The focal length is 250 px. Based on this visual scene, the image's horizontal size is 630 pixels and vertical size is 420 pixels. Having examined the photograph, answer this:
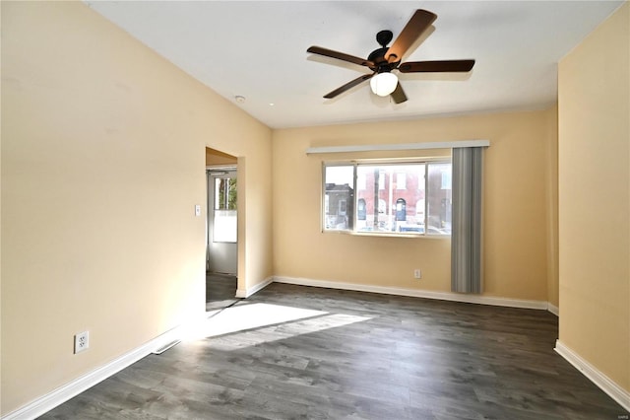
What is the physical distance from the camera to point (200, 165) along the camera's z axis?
2730mm

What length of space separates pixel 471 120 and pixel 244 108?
3095 mm

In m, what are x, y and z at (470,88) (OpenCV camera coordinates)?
(1.69, -1.33, 2.76)

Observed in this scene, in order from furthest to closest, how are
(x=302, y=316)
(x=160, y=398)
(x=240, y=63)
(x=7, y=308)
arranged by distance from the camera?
(x=302, y=316), (x=240, y=63), (x=160, y=398), (x=7, y=308)

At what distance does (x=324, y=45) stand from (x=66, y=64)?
69.8 inches

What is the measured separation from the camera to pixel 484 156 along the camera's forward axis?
11.2 ft

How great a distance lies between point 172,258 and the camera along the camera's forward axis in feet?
7.97

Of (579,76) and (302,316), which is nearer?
(579,76)

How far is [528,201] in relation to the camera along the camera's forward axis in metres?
3.30

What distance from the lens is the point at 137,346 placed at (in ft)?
6.84

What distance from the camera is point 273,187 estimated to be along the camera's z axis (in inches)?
170

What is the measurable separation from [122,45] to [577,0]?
3.14 m

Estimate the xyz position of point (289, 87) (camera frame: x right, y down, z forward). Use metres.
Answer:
(-0.28, -1.34, 2.77)

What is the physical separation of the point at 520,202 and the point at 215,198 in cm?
483

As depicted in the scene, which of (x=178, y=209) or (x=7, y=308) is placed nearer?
(x=7, y=308)

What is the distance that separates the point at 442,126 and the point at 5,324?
14.7 feet

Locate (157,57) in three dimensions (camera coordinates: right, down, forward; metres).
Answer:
(-1.38, -1.33, 2.20)

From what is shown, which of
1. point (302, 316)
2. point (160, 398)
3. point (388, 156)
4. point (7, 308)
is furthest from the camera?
point (388, 156)

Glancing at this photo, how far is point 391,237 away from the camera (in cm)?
379

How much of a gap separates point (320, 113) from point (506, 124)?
248 centimetres

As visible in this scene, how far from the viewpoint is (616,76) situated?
167 cm

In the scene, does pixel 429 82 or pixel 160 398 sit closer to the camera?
pixel 160 398

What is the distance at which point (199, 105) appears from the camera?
2689mm
